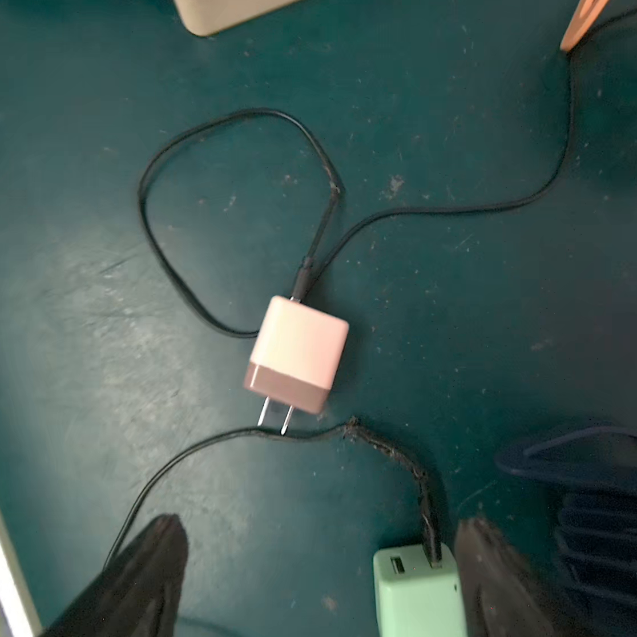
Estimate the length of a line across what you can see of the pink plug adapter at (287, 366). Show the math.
Real span ≈ 4.2 cm
Opposite edges: (251, 353), (332, 382)
Span in pixels = sqrt((332 - 251)^2 + (382 - 353)^2) = 86 px
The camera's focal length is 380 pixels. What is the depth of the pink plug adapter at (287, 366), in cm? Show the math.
Depth = focal length * real span / span in pixels = 380 * 4.2 / 86 = 18.6 cm
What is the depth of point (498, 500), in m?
0.22
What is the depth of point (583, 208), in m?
0.22
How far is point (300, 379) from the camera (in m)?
0.19
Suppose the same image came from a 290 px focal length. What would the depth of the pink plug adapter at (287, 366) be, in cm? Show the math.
Depth = focal length * real span / span in pixels = 290 * 4.2 / 86 = 14.2 cm
